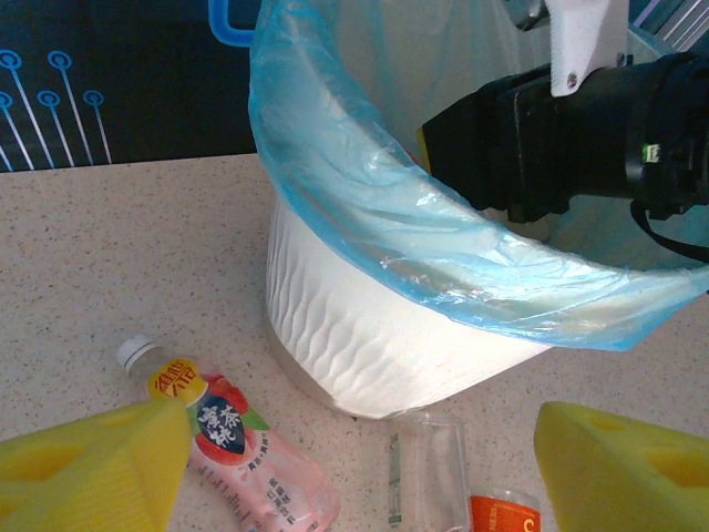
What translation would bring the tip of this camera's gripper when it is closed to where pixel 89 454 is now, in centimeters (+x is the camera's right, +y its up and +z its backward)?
(-4.3, 0.5, 2.6)

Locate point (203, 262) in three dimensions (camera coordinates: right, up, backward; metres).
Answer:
(-0.157, 0.003, -0.447)

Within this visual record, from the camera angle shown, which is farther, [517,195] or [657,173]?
[517,195]

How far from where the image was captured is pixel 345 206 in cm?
17.4

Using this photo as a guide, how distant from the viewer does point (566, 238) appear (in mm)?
317

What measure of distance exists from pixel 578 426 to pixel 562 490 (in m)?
0.016

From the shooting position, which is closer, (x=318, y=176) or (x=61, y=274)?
(x=318, y=176)

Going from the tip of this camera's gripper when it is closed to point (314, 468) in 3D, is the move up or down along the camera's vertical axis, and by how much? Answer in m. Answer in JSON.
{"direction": "down", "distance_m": 0.118}

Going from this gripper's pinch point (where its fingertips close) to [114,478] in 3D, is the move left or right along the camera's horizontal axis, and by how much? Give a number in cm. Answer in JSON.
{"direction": "left", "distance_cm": 3.9}

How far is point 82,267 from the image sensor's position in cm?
41.0

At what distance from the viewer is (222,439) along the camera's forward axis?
30.6cm

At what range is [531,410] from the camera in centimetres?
45.5

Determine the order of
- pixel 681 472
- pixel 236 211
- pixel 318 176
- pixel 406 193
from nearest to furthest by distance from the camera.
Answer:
1. pixel 681 472
2. pixel 406 193
3. pixel 318 176
4. pixel 236 211

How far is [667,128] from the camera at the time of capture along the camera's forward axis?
0.157 metres

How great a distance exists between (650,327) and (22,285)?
47.4 centimetres

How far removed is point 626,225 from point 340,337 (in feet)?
0.638

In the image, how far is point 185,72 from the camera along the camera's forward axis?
42.9 centimetres

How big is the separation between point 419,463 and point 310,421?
103mm

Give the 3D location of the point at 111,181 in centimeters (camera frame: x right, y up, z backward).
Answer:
(-26.7, 9.2, -47.0)

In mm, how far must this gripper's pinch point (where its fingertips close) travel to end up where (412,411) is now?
297

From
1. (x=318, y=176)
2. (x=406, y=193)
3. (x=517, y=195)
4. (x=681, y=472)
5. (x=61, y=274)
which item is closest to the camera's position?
(x=681, y=472)

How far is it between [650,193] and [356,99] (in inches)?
4.87

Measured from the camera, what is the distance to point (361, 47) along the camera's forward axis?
11.21 inches

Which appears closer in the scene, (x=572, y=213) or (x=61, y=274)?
(x=572, y=213)

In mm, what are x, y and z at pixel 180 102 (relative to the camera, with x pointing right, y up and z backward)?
(-185, 172, -454)

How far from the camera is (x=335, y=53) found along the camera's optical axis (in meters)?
0.177

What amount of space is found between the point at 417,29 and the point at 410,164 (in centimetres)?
20.0
